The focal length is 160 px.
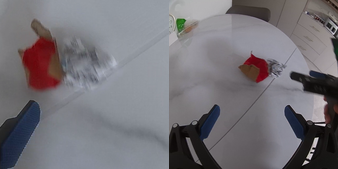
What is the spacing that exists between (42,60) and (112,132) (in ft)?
0.410

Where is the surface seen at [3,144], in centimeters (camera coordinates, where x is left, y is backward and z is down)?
(4.2, -7.3, 3.2)

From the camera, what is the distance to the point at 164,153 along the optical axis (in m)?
0.164

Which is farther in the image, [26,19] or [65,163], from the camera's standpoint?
[26,19]

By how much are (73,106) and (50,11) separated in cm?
19.5

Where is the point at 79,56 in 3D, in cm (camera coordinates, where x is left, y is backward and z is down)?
(0.6, -18.7, -3.2)

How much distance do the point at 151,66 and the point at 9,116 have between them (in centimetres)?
22.7

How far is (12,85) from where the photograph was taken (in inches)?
10.06

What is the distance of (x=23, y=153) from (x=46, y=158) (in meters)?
0.038

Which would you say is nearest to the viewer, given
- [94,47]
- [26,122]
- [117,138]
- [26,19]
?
[26,122]

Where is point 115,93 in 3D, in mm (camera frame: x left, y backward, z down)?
(-39, -205, 12)

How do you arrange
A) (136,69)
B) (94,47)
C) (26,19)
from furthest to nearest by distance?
(26,19)
(94,47)
(136,69)

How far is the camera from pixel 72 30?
0.849ft

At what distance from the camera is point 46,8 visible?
11.68 inches

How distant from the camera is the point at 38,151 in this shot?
0.208 meters

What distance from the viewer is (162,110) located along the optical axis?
7.13 inches

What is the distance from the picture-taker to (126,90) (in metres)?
0.202

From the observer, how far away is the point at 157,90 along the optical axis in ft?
0.624

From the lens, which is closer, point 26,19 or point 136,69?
point 136,69

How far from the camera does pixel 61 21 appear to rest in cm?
27.3

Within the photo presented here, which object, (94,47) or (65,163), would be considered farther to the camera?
(94,47)

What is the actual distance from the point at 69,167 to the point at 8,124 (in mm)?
134

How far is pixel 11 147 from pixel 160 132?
163 mm
